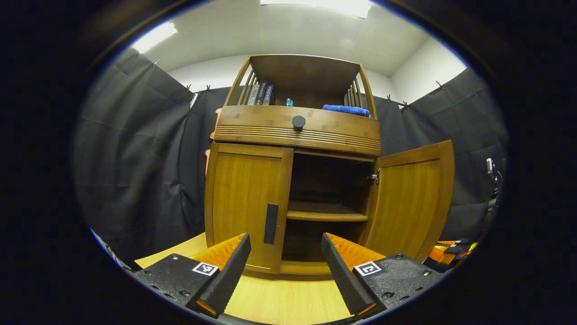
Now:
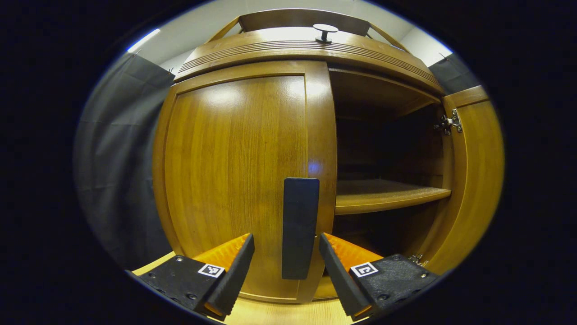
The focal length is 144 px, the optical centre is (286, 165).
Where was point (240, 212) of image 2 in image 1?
[241, 216]
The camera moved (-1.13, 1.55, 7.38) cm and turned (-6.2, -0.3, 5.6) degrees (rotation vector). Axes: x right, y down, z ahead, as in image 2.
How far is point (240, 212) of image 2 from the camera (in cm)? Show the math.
Match in image 1: (241, 216)
Lens distortion: too large to triangulate
Depth by eye ≈ 18.0 cm
